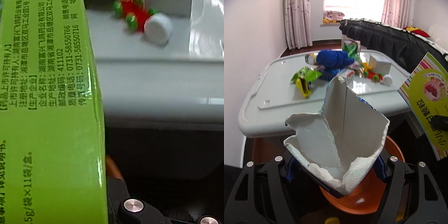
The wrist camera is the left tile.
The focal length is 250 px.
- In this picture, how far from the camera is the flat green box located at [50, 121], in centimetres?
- 6.7 centimetres
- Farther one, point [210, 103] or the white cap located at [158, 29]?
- the white cap located at [158, 29]
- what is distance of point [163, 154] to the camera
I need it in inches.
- 16.3 inches
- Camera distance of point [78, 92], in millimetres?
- 71 millimetres
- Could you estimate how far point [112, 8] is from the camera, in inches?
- 13.6 inches
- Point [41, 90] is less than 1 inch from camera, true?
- no
